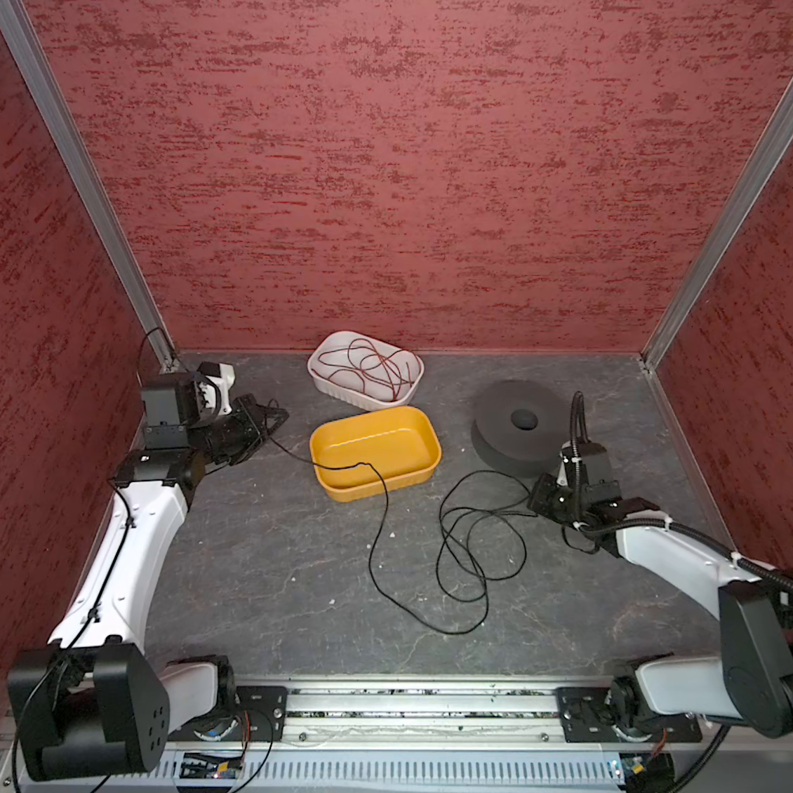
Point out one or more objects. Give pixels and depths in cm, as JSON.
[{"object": "black cable", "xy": [427, 627], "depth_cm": 83.7}, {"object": "yellow plastic tray", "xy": [402, 445], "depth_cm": 106.8}, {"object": "aluminium mounting rail", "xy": [337, 711], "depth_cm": 77.2}]
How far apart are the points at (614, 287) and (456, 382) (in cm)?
40.2
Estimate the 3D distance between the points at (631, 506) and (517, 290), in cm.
59.7
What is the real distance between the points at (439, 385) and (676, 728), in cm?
74.0
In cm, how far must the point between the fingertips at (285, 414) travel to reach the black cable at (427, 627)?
42.0
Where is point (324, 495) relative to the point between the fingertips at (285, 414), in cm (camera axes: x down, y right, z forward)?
16.3, 3.9, 18.7
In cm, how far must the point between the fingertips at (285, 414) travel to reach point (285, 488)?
26.2
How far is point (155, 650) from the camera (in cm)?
82.5
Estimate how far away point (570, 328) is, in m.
1.201
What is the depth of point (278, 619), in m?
0.852
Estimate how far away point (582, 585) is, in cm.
89.0
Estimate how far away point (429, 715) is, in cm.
77.3
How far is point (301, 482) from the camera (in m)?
1.021
